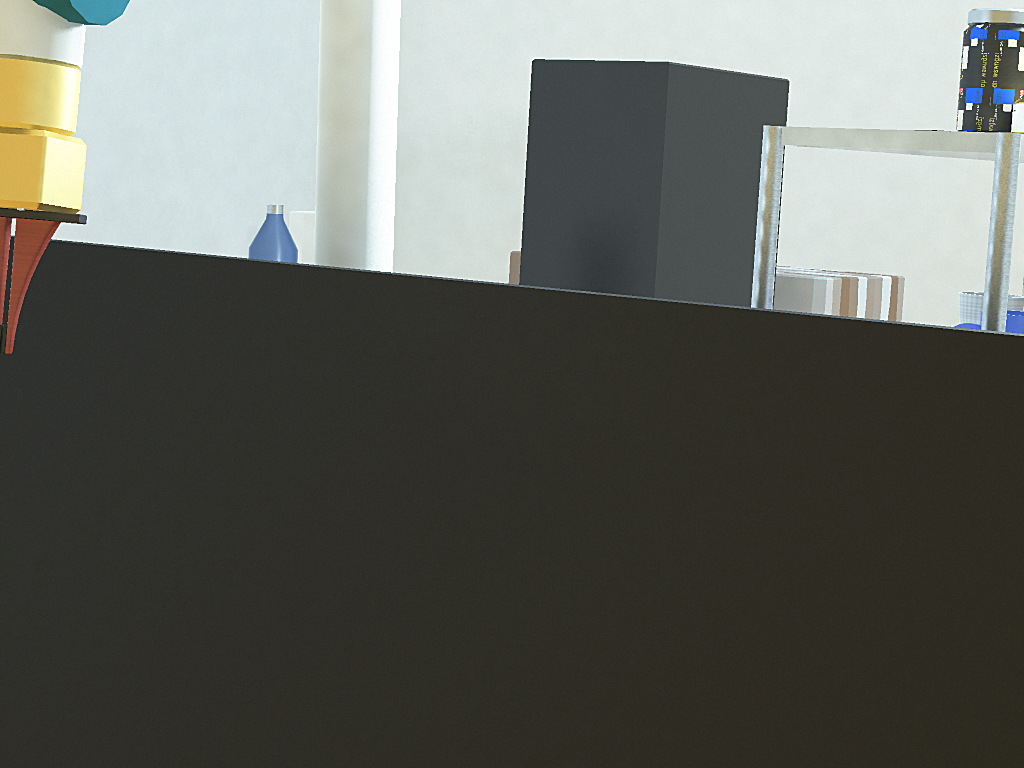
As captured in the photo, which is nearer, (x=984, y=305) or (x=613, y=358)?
(x=613, y=358)

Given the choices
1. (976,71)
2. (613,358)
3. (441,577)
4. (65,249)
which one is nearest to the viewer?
(613,358)

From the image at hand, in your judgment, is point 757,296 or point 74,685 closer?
point 74,685

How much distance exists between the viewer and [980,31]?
6.133 ft

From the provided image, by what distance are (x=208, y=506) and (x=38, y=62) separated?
45.2 centimetres

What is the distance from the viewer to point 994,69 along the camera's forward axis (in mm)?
1864

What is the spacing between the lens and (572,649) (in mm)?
1434

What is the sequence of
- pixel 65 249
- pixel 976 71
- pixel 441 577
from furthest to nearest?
1. pixel 976 71
2. pixel 65 249
3. pixel 441 577

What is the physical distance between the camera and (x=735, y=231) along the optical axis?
13.274 ft

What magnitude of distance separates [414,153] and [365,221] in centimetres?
430.2

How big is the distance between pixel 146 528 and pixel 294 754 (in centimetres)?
22.9

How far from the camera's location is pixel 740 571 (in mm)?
1353

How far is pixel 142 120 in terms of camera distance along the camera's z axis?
500.7cm

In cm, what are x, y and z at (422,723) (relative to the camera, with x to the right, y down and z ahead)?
(-6.6, 25.2, 151.5)

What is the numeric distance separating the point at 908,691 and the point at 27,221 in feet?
2.100

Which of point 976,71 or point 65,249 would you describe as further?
point 976,71

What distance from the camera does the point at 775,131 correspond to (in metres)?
1.899

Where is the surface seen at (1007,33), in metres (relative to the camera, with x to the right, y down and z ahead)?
(0.451, -0.319, 1.859)

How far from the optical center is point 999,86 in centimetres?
186.4

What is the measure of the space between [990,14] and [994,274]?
0.294 meters

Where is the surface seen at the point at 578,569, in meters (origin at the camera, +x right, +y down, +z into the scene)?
(0.047, 0.130, 1.427)

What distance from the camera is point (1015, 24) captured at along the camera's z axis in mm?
1862

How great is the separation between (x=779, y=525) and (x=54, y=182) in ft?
1.704
